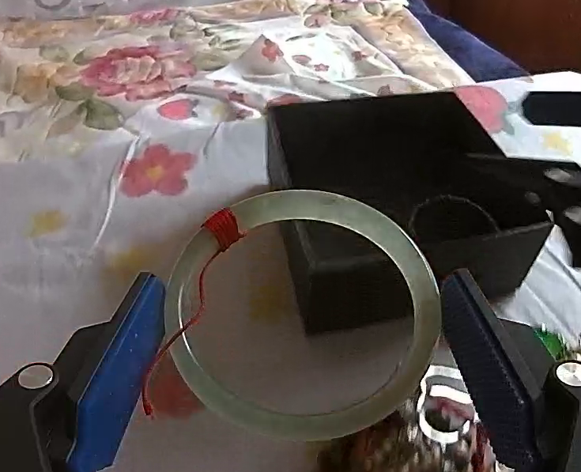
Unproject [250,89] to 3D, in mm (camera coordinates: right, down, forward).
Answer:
(-76, -268, 868)

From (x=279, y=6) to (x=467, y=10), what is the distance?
3.078ft

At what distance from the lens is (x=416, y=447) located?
17.8 cm

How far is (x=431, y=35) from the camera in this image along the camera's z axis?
1.13m

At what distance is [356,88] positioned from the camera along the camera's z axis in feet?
2.92

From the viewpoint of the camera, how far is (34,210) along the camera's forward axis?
0.990 feet

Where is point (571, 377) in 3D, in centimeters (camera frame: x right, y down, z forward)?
(4.9, 2.7, 7.3)

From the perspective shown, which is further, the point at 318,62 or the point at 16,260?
the point at 318,62

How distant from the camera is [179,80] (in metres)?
0.96

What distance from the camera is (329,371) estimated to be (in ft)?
0.75

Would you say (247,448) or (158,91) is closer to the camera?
(247,448)

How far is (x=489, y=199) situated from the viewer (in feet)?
0.86

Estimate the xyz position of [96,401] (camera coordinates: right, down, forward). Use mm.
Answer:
(-33, 30, 77)

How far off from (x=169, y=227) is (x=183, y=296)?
0.17 m

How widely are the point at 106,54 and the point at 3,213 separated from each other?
2.886 ft

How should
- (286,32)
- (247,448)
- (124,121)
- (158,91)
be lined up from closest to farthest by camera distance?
(247,448), (124,121), (158,91), (286,32)

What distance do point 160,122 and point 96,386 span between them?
2.671 ft

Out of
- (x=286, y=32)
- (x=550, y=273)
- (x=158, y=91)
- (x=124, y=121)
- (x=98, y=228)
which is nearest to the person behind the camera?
(x=550, y=273)

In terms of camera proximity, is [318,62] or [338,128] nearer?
[338,128]

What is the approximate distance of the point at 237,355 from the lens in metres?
0.24

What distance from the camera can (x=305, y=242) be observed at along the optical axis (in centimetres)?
21.2

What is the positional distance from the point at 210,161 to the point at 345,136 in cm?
10.0

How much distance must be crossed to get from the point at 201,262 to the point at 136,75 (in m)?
0.96
